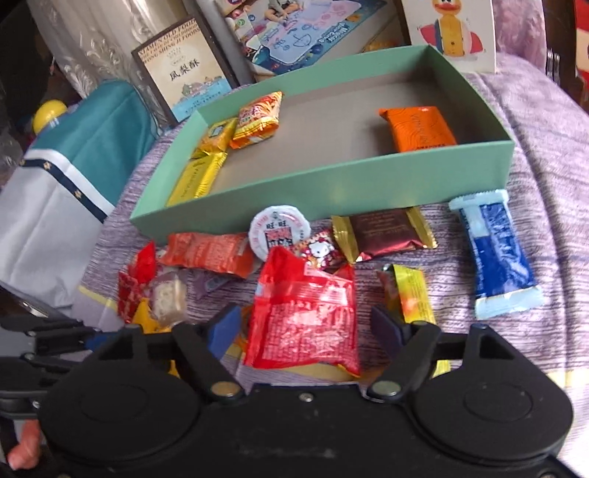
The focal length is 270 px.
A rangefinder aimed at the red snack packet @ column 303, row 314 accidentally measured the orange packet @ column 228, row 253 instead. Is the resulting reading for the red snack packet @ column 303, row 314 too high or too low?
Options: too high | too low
too high
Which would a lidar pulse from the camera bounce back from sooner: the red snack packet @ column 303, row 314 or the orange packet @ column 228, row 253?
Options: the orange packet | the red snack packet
the red snack packet
